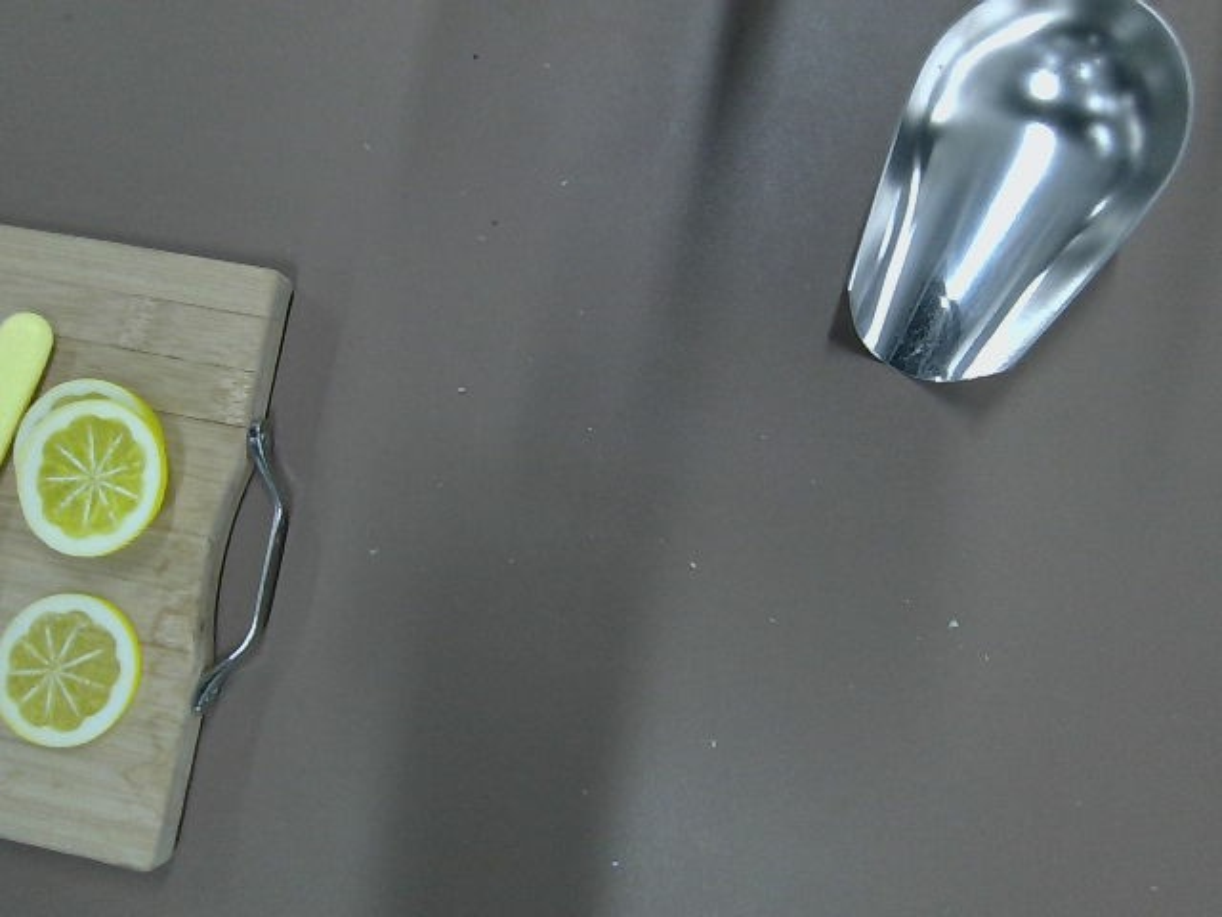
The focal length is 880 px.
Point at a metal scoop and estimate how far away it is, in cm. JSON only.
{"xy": [1012, 180], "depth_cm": 33.0}
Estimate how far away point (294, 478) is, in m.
0.36
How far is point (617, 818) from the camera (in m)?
0.34
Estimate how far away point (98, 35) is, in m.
0.39
